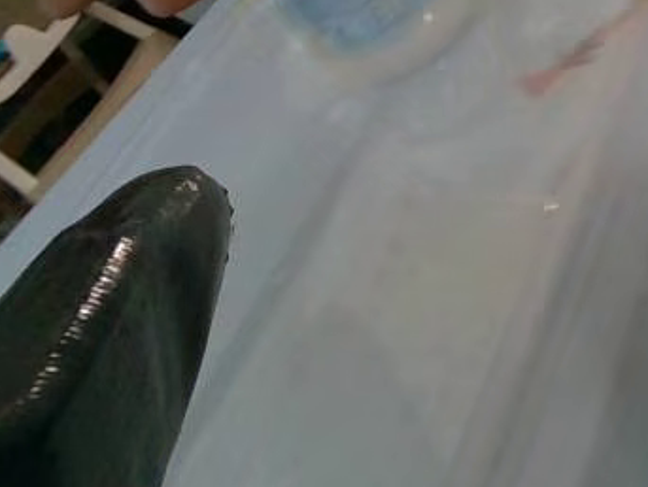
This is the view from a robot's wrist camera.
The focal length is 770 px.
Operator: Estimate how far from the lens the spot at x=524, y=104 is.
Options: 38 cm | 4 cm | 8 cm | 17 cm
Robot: 17 cm
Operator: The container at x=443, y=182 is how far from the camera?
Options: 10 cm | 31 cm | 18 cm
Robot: 18 cm
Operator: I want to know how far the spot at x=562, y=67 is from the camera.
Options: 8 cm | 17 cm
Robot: 17 cm
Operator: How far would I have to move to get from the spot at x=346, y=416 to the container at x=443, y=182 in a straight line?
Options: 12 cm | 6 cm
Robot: 6 cm
